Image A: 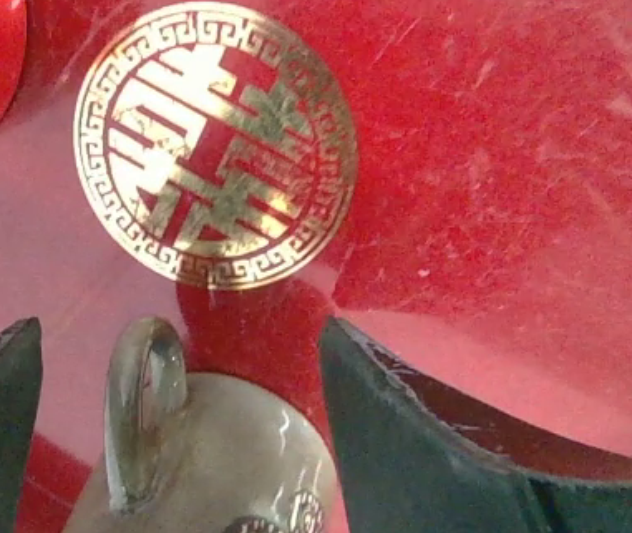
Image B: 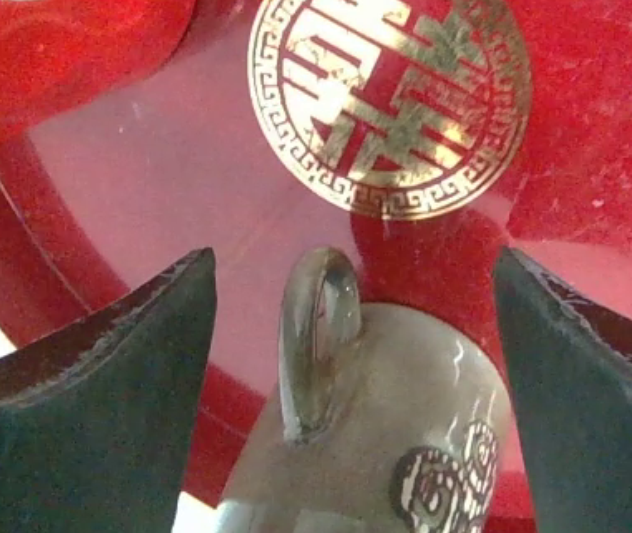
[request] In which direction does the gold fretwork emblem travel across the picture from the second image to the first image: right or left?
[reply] left
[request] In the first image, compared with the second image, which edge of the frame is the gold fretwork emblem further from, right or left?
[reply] right
